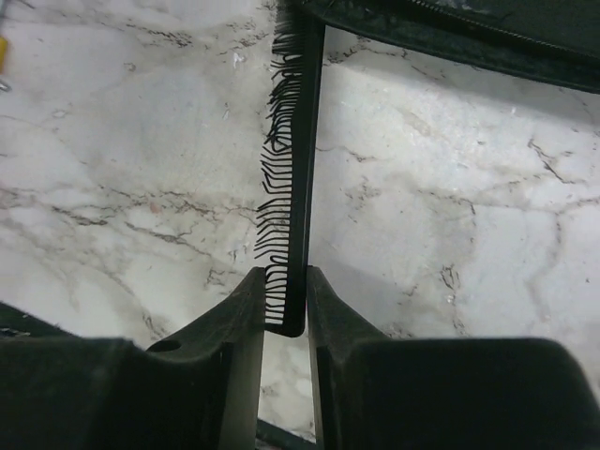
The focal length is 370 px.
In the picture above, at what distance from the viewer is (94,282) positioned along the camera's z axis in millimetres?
200

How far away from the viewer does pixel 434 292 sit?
0.614 ft

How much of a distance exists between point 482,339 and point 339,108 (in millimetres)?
152

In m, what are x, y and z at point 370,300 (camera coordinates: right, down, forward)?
(0.035, 0.038, 0.191)

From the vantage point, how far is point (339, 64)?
0.547 feet

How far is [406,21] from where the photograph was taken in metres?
0.149

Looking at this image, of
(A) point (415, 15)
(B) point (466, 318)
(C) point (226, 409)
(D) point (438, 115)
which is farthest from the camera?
(B) point (466, 318)

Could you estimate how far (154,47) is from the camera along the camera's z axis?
171mm

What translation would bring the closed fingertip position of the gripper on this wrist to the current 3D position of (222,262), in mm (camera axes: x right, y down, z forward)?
(-36, -1, 43)

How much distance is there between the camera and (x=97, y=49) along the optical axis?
17.3 centimetres

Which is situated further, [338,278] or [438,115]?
[338,278]

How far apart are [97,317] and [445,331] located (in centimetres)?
19.1

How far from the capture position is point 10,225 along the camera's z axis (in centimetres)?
19.6

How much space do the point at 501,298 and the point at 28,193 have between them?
25.1cm

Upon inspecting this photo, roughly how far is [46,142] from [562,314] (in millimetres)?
276

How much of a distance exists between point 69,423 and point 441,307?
0.185 metres

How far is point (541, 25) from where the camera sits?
14.0cm

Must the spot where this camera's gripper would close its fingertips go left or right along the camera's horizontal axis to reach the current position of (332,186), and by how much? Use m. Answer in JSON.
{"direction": "right", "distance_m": 0.021}

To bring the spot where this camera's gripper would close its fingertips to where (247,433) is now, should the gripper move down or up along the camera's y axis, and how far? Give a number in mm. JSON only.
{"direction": "down", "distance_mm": 27}

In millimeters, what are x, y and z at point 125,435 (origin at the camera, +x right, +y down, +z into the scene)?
(-17, 20, 34)

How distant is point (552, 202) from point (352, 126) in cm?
10.2

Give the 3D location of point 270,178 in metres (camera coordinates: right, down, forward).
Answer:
(-0.016, -0.024, 0.180)

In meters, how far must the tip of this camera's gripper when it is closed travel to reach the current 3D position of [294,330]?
0.030

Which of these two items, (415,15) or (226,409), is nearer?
(226,409)

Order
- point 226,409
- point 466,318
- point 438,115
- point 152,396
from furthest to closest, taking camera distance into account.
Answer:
point 466,318, point 438,115, point 226,409, point 152,396

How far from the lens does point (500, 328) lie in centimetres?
18.9

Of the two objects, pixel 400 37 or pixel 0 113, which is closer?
pixel 400 37
